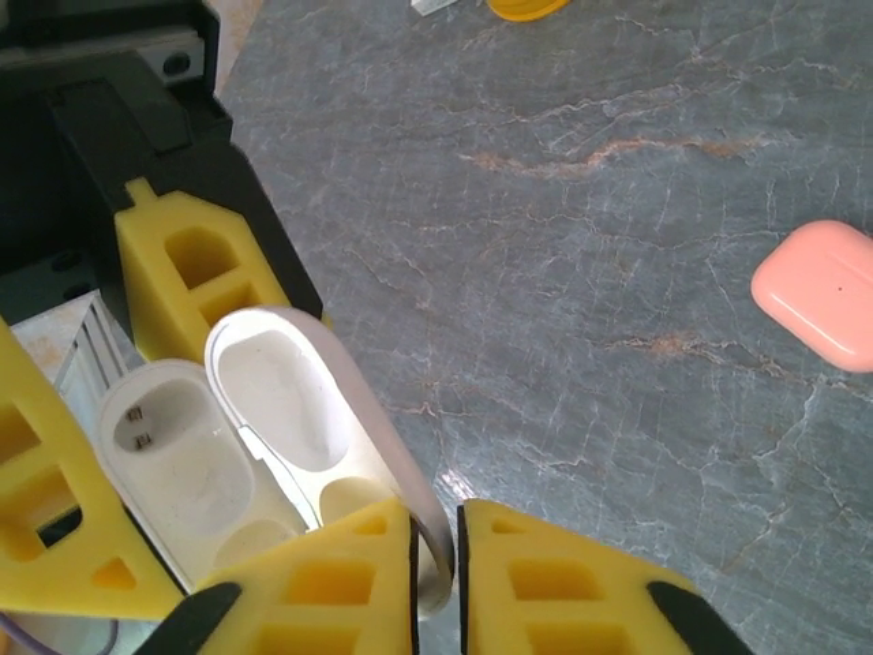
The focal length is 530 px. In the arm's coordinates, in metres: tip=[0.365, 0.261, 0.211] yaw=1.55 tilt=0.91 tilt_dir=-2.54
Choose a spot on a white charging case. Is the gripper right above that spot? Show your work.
White charging case: at (179, 471)
Going straight down, the gripper lands at: (444, 523)
Offset right in the image ≈ -0.029 m
Offset up in the image ≈ 0.009 m
Image right, in the arm's axes = (cos(yaw), sin(yaw)) = (cos(1.55), sin(1.55)) = (0.021, 1.000)
Image up, in the arm's axes = (-sin(yaw), cos(yaw)) = (-1.000, 0.021)
Move = offset right × image right + offset up × image up = -0.029 × (0.021, 1.000) + 0.009 × (-1.000, 0.021) = (-0.010, -0.029) m
Goal = tip + move = (0.365, 0.261) + (-0.010, -0.029) = (0.355, 0.232) m
Length of the move = √((-0.010)² + (-0.029)²) = 0.031 m
Lined up (within 0.02 m)? 0.031 ≥ 0.02, so no
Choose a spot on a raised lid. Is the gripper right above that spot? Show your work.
Raised lid: at (280, 374)
Going straight down, the gripper lands at: (444, 523)
Offset right in the image ≈ -0.017 m
Offset up in the image ≈ 0.026 m
Image right, in the arm's axes = (cos(yaw), sin(yaw)) = (cos(1.55), sin(1.55)) = (0.021, 1.000)
Image up, in the arm's axes = (-sin(yaw), cos(yaw)) = (-1.000, 0.021)
Move = offset right × image right + offset up × image up = -0.017 × (0.021, 1.000) + 0.026 × (-1.000, 0.021) = (-0.026, -0.016) m
Goal = tip + move = (0.365, 0.261) + (-0.026, -0.016) = (0.339, 0.245) m
Length of the move = √((-0.026)² + (-0.016)²) = 0.031 m
Lined up (within 0.02 m)? 0.031 ≥ 0.02, so no
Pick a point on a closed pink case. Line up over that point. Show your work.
Closed pink case: at (819, 291)
Going straight down, the gripper lands at: (444, 523)
Offset right in the image ≈ 0.058 m
Offset up in the image ≈ 0.073 m
Image right, in the arm's axes = (cos(yaw), sin(yaw)) = (cos(1.55), sin(1.55)) = (0.021, 1.000)
Image up, in the arm's axes = (-sin(yaw), cos(yaw)) = (-1.000, 0.021)
Move = offset right × image right + offset up × image up = 0.058 × (0.021, 1.000) + 0.073 × (-1.000, 0.021) = (-0.072, 0.060) m
Goal = tip + move = (0.365, 0.261) + (-0.072, 0.060) = (0.293, 0.321) m
Length of the move = √((-0.072)² + 0.060²) = 0.094 m
Lined up already (within 0.02 m)? 0.094 ≥ 0.02, so no
